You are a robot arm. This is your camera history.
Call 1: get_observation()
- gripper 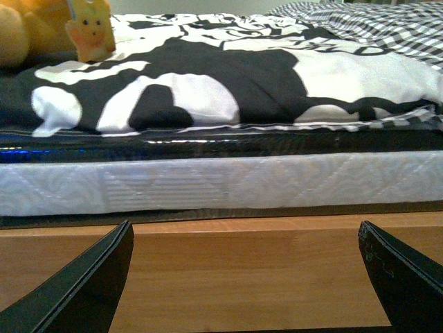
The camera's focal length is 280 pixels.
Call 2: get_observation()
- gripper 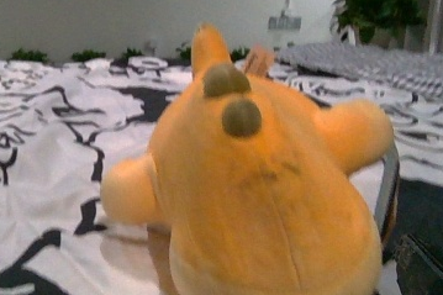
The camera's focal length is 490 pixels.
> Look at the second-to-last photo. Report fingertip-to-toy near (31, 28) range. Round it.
About 13 inches from the toy near (31, 28).
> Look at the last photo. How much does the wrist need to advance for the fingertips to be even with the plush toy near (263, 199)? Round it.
3 inches from the fingertips.
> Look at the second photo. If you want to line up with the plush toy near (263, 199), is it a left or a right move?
The answer is right.
